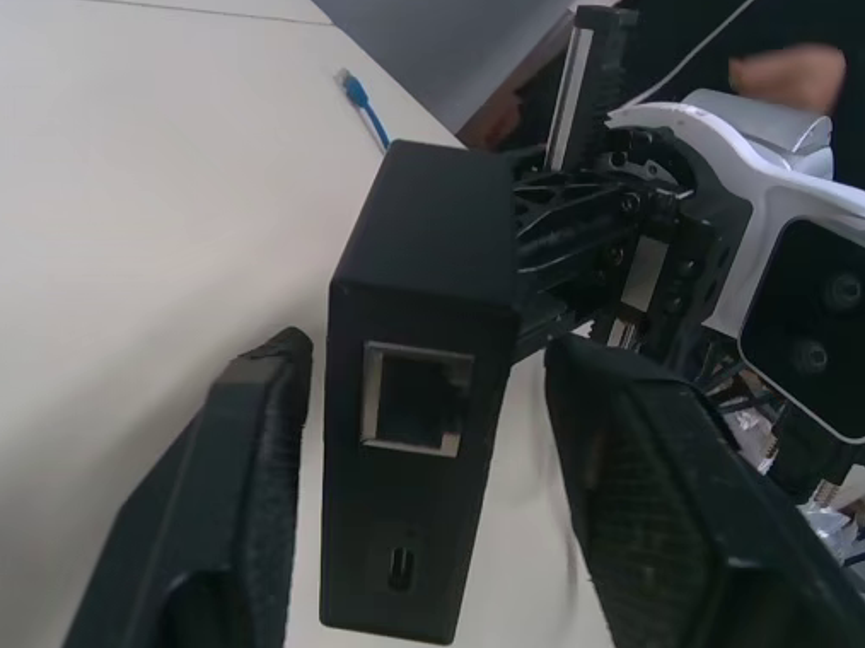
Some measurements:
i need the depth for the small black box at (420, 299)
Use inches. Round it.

approx. 3 in

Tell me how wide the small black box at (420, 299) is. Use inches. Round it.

approx. 1 in

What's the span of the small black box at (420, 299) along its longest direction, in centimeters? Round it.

approx. 8 cm

